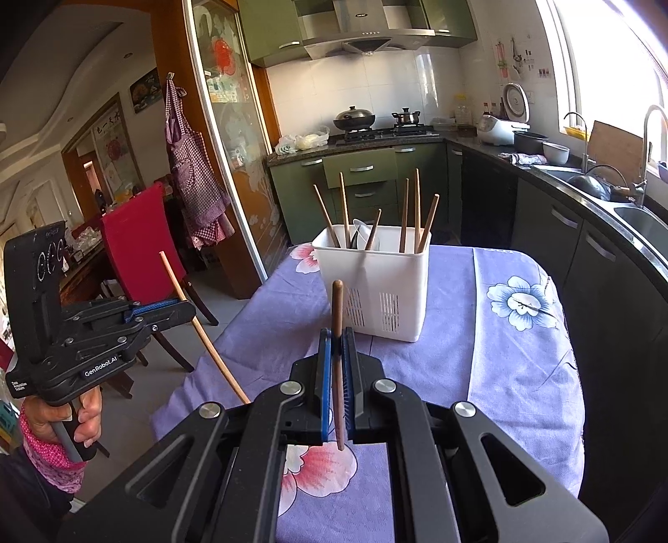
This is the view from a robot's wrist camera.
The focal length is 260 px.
Quick check: how far is the surface at column 130, row 384 from the surface at column 164, row 237? Answer: Roughly 103.3 cm in a straight line.
What's nearer the camera in this picture, the surface at column 384, row 297 or the surface at column 153, row 279? Answer: The surface at column 384, row 297 is closer to the camera.
Where along the depth axis is the surface at column 191, row 150, counting from the camera? Answer: The surface at column 191, row 150 sits about 107.5 cm away.
Checking: how far is the surface at column 345, row 146 from my camera right now? Answer: 158.1 cm, roughly.
I'm wondering how far the surface at column 153, row 279 is from the surface at column 345, row 146. Answer: The distance is about 143.0 cm.
